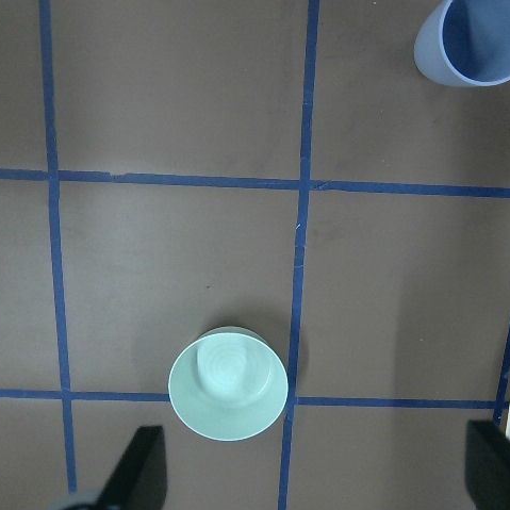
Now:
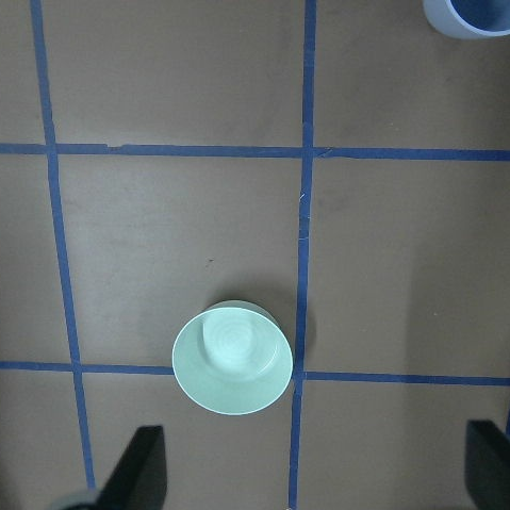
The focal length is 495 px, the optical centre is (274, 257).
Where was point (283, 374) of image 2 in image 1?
[277, 399]
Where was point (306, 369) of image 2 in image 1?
[297, 395]
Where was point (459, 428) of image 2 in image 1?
[445, 452]
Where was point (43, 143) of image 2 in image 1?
[45, 169]
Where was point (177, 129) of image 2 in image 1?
[180, 160]
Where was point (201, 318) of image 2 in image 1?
[197, 345]
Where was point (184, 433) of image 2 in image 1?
[174, 462]
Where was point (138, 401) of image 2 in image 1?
[128, 429]
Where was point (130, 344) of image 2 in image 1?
[123, 370]
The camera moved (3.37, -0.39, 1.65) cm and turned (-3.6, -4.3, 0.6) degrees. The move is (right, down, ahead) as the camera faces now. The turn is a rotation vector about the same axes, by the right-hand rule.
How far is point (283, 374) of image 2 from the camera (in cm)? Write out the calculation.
In image 1: (277, 399)
Lens distortion: small
Corrected for the turn = (277, 399) rotated by (3.6, 4.3, -0.6) degrees = (315, 366)
Shift in x = 315 − 283 = 32 px
Pixels from centre = 315 − 274 = 41 px
Depth = (focal length × move right − pixels from centre × move ahead) / shift = (495 × 3.37 − 41 × 1.65) / 32 = (1668.15 − 67.65) / 32 = 1600.5 / 32 = 50.0 cm
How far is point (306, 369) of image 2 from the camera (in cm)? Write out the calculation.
In image 1: (297, 395)
Lens distortion: small
Corrected for the turn = (297, 395) rotated by (3.6, 4.3, -0.6) degrees = (335, 362)
Shift in x = 335 − 306 = 29 px
Pixels from centre = 335 − 274 = 61 px
Depth = (focal length × move right − pixels from centre × move ahead) / shift = (495 × 3.37 − 61 × 1.65) / 29 = (1668.15 − 100.65) / 29 = 1567.5 / 29 = 54.1 cm
